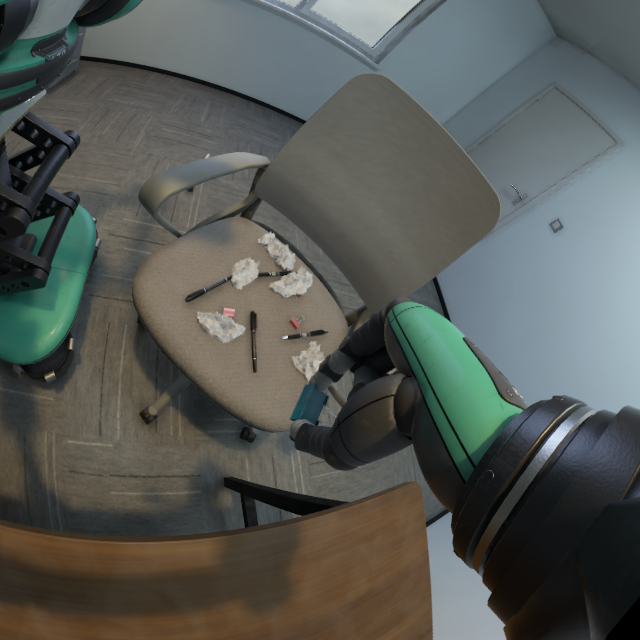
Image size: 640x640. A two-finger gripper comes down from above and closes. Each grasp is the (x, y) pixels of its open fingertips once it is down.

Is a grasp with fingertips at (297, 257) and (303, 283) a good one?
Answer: No

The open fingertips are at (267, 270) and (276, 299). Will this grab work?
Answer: No

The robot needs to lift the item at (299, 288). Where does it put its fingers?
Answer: [[293, 270], [302, 297]]

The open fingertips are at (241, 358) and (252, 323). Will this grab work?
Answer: No

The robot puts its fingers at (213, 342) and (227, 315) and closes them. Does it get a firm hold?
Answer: Yes

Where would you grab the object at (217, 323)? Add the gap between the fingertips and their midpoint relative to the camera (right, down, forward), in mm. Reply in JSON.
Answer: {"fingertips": [[202, 339], [232, 314]], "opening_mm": 90, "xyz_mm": [-208, 14, 560]}

